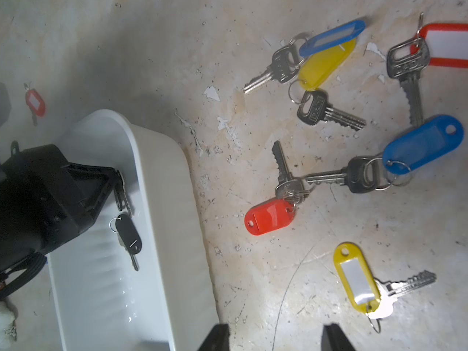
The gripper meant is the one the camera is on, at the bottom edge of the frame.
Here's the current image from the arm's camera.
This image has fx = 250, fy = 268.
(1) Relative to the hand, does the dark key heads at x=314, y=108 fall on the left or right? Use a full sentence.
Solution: To center on the dark key heads at x=314, y=108, the arm must translate right.
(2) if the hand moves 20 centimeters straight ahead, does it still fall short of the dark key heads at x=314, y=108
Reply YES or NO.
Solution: NO
